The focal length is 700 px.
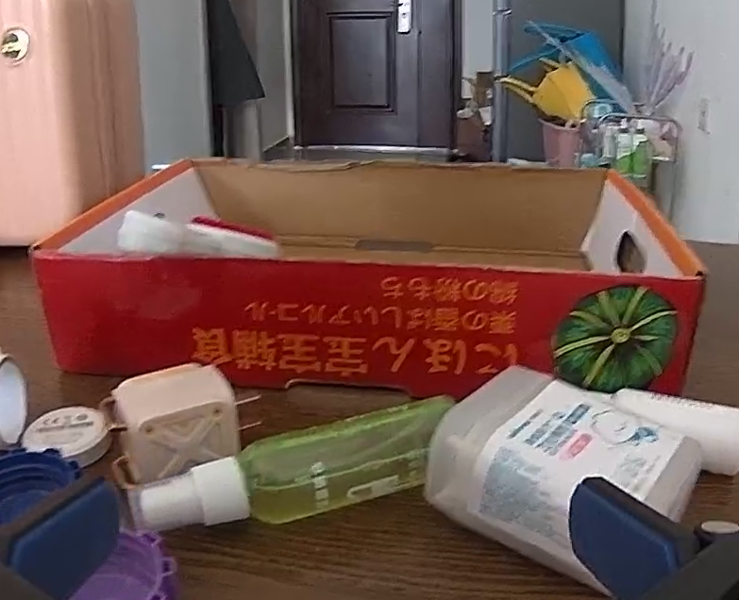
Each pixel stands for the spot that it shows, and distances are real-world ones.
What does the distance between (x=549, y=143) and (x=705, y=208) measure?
3.478ft

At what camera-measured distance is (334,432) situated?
25.8cm

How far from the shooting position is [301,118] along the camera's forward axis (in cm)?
484.4

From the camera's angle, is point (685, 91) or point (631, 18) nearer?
point (685, 91)

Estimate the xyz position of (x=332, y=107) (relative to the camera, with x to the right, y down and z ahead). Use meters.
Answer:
(-0.251, -1.344, 4.777)

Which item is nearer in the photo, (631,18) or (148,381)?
(148,381)

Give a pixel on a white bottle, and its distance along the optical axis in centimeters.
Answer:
[554, 467], 21.5 centimeters

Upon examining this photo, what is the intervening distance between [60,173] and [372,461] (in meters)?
0.388

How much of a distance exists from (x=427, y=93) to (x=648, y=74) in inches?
98.75

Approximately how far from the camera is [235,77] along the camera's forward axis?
370.2 cm

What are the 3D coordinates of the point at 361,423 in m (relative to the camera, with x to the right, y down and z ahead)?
(-0.003, 0.046, 0.262)

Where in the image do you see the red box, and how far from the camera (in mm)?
(365, 316), 317 mm

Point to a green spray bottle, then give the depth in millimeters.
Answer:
(318, 467), 244 millimeters

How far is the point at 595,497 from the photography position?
118 millimetres

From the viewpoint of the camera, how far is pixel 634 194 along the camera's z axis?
43.0 centimetres

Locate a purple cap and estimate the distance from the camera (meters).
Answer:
[120, 590], 0.200 meters

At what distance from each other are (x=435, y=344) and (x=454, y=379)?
0.021m

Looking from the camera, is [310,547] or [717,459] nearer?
[310,547]

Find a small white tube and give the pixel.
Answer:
[691,425]

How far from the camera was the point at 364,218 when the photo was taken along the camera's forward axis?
1.760 feet

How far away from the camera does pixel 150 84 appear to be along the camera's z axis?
9.363 ft

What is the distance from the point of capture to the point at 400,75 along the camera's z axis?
4.621 meters
